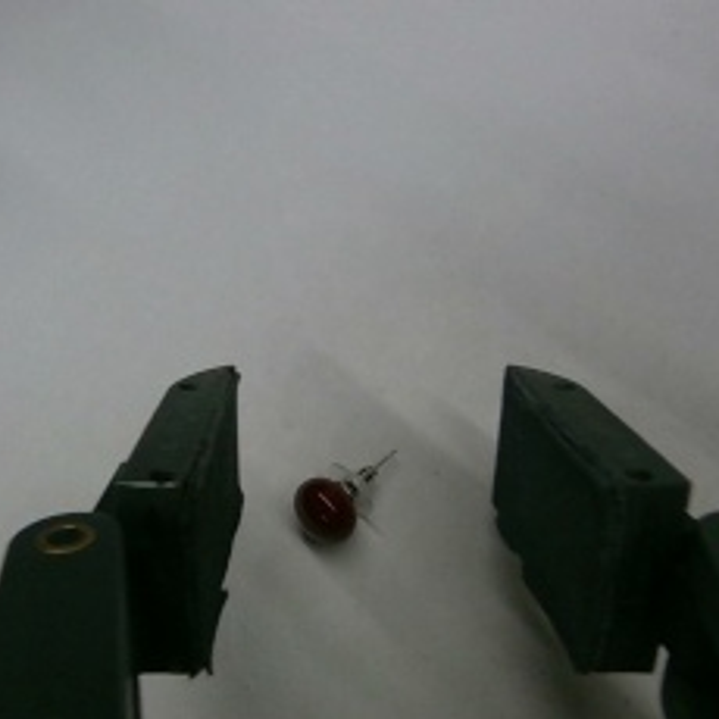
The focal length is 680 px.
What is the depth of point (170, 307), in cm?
14.5
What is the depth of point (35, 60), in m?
0.196
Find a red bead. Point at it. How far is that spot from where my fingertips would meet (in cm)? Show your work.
Where the fingertips would meet: pixel (365, 414), depth ≈ 11.2 cm
Red bead: pixel (323, 501), depth ≈ 10.9 cm
Forward = object depth - fingertip depth = 10.9 - 11.2 = -0.3 cm
Right of the fingertips ≈ -0.7 cm
Down from the fingertips ≈ 1.4 cm
Straight-line distance = √(forward² + right² + down²) = √((-0.3)² + (-0.7)² + 1.4²) = 1.6 cm
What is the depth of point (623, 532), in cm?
6.7
